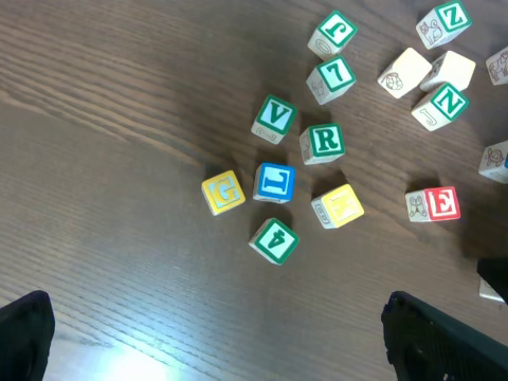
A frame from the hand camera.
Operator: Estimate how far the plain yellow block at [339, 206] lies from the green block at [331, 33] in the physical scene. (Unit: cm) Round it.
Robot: 17 centimeters.
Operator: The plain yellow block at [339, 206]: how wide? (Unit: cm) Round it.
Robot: 4 centimeters.
